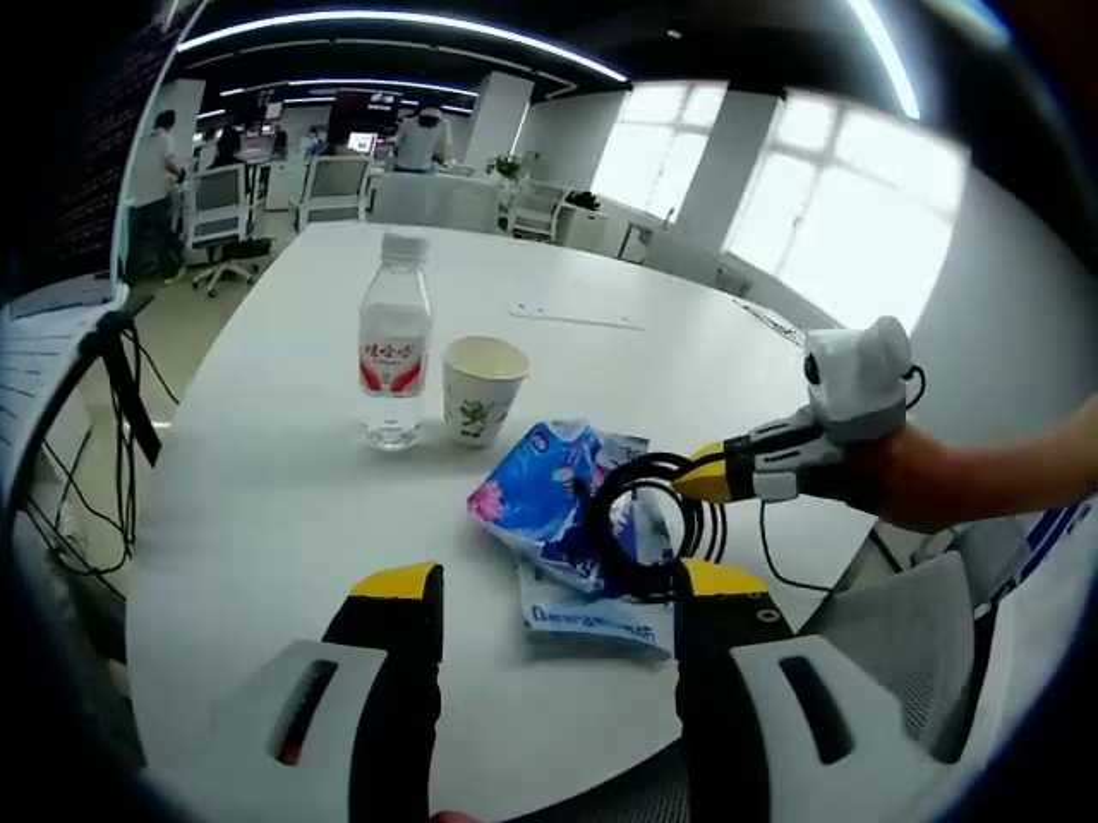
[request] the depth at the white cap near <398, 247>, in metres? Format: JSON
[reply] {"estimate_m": 0.193}
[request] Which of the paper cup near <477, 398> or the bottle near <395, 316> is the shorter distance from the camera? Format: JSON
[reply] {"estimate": "bottle"}
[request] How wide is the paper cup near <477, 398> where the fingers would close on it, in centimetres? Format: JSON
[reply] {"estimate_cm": 5.8}
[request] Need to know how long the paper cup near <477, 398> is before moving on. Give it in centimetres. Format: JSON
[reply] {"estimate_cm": 9.1}
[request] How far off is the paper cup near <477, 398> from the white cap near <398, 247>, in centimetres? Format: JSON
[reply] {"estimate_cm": 13.0}
